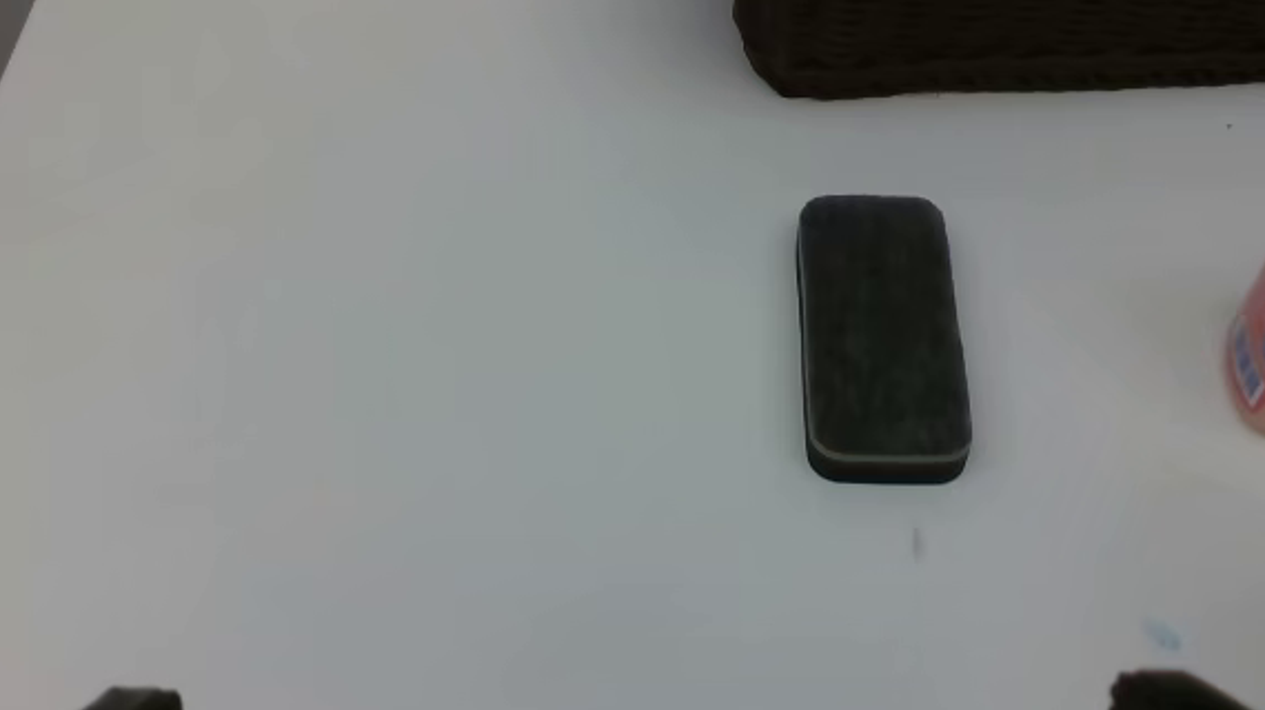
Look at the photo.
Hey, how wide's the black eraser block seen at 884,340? Approximately 5.1 cm.
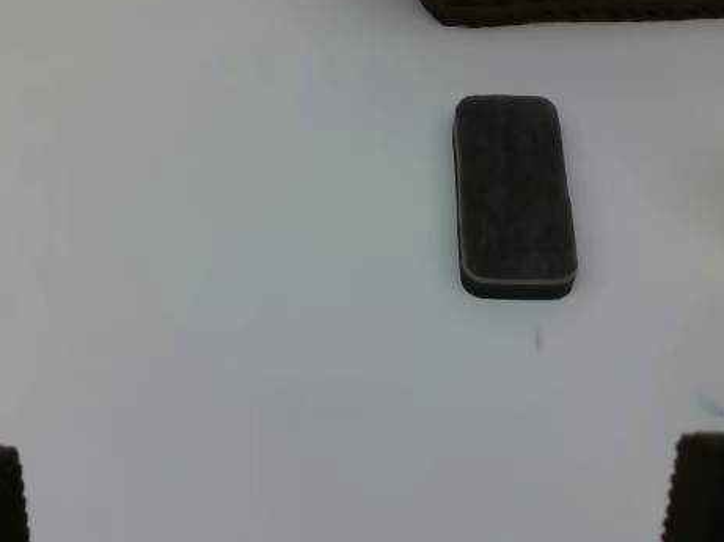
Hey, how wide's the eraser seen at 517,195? Approximately 5.2 cm.
